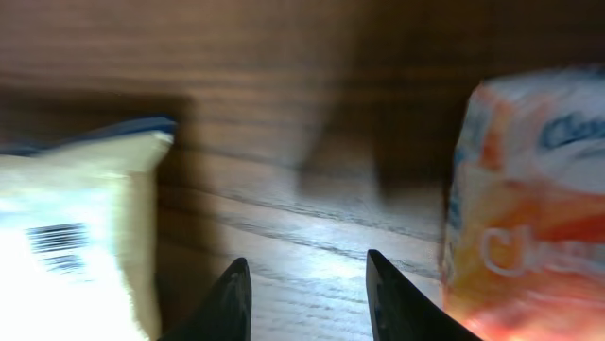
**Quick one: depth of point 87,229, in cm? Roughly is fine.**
It's roughly 10 cm from the lens.

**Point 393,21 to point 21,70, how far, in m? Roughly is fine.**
Around 0.17 m, point to point.

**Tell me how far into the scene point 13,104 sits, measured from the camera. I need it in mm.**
About 149 mm.

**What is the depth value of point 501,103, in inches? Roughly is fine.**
It's about 3 in away.

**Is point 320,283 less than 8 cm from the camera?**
nope

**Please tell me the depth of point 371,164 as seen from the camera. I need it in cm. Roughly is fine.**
Roughly 11 cm.

